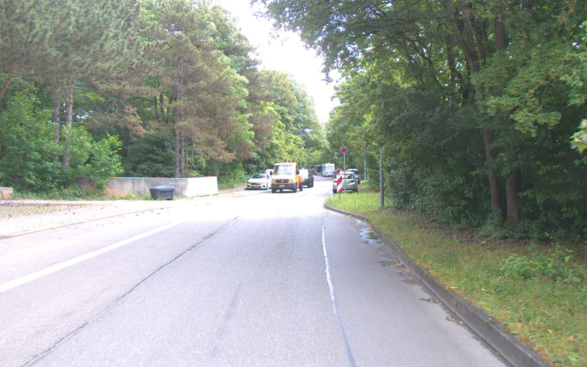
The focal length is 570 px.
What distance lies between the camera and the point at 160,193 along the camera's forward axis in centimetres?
2805

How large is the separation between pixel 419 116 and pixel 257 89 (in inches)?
1638

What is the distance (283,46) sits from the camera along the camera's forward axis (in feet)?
35.4

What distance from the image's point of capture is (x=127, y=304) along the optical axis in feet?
22.4

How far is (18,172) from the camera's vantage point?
2569cm

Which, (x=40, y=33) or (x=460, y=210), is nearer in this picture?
(x=460, y=210)

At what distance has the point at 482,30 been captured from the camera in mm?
11153

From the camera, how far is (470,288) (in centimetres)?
661

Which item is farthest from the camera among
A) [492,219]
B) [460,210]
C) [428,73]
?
[428,73]

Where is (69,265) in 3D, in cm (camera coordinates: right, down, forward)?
(-368, 128, 941)

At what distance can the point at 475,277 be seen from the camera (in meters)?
6.73

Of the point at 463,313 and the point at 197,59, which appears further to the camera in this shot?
the point at 197,59

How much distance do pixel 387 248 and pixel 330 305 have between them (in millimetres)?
5239

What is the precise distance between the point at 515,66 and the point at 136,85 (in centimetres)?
3059

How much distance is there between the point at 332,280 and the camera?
839 cm

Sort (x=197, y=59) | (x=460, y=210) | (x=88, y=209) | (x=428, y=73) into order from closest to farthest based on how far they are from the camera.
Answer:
(x=460, y=210), (x=428, y=73), (x=88, y=209), (x=197, y=59)

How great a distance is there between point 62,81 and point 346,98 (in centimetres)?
1863

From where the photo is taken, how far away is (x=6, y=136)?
2743 cm

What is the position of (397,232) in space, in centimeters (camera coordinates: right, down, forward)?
(230, 103, 1263)

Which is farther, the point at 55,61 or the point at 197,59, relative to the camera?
the point at 197,59

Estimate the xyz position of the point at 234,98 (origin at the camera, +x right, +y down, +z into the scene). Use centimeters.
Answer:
(-386, -532, 3735)

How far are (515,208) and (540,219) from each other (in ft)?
1.90

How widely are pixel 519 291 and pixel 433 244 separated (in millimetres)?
4101
